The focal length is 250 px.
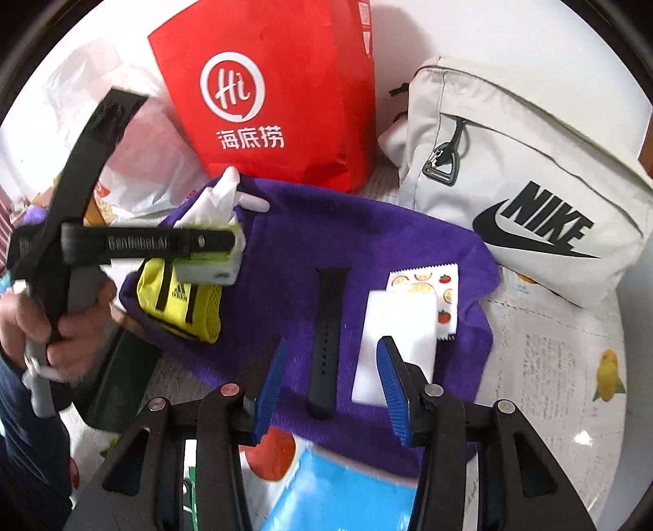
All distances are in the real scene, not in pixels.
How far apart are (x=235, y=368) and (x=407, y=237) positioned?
0.20 m

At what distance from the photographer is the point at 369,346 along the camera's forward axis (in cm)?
16.2

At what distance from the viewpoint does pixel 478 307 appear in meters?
0.16

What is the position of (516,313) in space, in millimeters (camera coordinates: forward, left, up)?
(193, -178, -35)

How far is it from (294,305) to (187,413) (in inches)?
6.16

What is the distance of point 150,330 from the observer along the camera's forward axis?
18.3cm

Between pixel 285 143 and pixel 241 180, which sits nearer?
pixel 285 143

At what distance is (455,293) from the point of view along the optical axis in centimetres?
17.9

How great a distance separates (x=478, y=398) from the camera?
16.0cm

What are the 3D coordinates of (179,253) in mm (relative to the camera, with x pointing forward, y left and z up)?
(125, 87, 14)

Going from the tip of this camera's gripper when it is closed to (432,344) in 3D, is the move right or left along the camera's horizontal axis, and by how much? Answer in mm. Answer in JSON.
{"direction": "right", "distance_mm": 62}

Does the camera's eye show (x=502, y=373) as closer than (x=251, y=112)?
Yes

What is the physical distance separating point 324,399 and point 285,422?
0.04 m

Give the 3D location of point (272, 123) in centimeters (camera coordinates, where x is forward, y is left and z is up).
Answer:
(21.3, 5.9, 15.5)

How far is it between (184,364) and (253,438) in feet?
0.48

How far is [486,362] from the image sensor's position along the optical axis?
6.87 inches

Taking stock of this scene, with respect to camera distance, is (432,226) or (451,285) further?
(432,226)

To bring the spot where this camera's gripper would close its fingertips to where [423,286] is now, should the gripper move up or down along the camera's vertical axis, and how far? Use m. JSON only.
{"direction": "up", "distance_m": 0.030}

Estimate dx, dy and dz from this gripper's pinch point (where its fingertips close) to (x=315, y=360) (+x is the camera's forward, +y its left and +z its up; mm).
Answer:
(62, 14, -29)

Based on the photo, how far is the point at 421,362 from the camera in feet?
0.47

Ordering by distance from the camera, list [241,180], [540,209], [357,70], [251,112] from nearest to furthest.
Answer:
[540,209] < [357,70] < [251,112] < [241,180]

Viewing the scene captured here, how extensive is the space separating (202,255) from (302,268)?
0.321 ft

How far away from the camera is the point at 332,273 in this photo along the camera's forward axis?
0.769 feet

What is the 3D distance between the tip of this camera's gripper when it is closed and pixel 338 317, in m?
0.08

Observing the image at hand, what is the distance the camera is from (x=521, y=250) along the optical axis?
18.5 centimetres

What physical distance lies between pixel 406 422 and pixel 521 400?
0.568 ft

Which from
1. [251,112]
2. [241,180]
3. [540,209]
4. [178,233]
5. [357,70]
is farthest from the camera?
[241,180]
